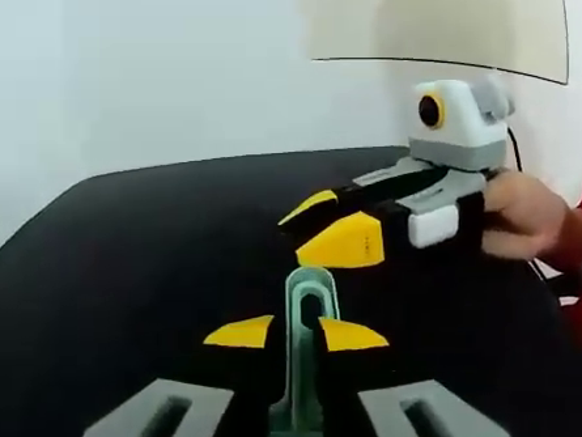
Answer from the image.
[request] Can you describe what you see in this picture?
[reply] Your yellow-tipped gripper is around a pale green object with a slot in it over a black surface, while a person's hand at the right holds another yellow-tipped gripper with a white camera-like part on top.
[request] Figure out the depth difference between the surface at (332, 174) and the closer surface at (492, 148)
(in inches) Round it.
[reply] 8in.
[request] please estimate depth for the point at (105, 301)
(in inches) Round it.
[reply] 8in.
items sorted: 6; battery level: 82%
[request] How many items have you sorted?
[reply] I have sorted 6 items.
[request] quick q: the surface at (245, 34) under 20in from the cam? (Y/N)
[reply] Y.
